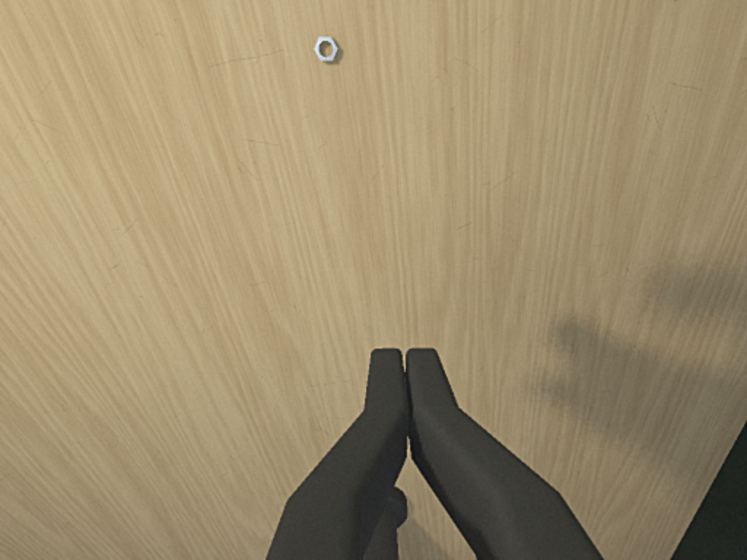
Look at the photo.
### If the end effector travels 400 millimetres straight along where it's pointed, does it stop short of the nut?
no

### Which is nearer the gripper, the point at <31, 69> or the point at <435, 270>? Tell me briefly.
The point at <435, 270> — that one's closer.

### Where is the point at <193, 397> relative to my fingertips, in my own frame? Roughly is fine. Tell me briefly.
That's 193 millimetres left, 224 millimetres down and 220 millimetres forward.

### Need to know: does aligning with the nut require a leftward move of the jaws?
yes

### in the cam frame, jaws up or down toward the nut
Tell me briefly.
It has to go up to point at the nut.

